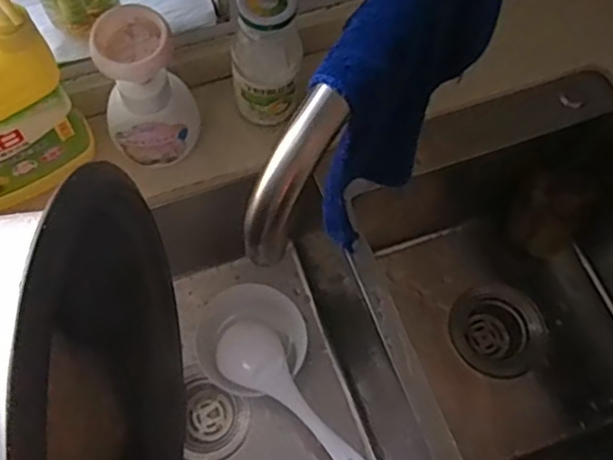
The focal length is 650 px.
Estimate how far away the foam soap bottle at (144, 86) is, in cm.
57.8
